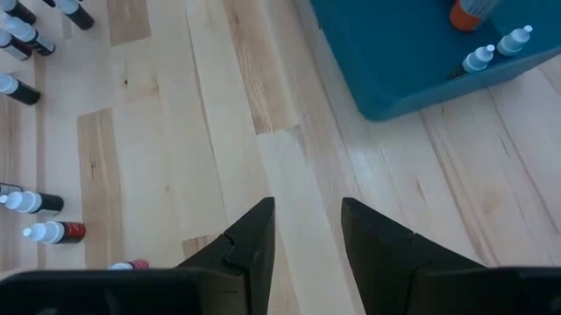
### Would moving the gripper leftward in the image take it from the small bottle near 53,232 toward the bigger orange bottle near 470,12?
No.

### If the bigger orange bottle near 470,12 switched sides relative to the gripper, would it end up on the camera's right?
No.

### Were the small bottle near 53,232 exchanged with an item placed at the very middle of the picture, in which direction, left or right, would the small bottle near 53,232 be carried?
Right.

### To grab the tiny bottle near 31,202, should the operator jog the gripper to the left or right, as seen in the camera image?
Left.

